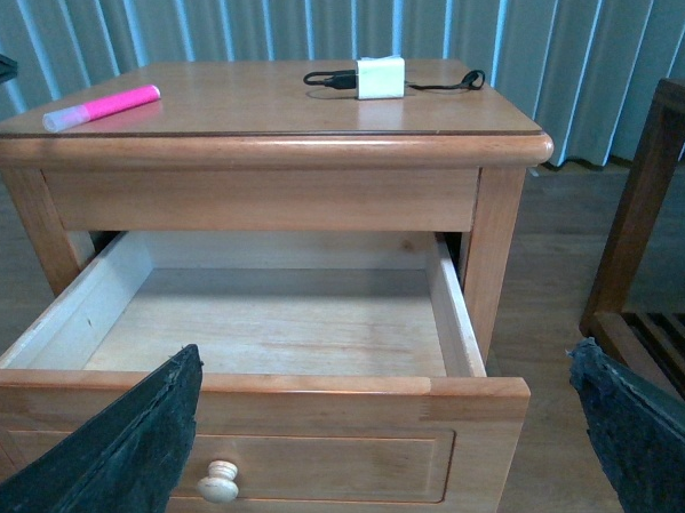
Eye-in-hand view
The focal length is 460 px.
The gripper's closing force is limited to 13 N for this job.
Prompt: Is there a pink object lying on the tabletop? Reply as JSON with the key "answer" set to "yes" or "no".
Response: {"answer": "yes"}

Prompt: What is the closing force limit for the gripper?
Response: 13 N

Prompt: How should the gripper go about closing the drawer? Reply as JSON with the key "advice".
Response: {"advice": "Push the middle of the drawer front gently and straight in toward the table, keeping the fingers clear of the gap."}

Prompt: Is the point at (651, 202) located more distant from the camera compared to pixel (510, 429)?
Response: Yes

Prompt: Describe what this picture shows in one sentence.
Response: A wooden table with an open, empty drawer stands in front of a blue-grey curtain, with a pink tube-shaped object and a white block with a black cable on top, and dark gripper fingers at the lower edges.

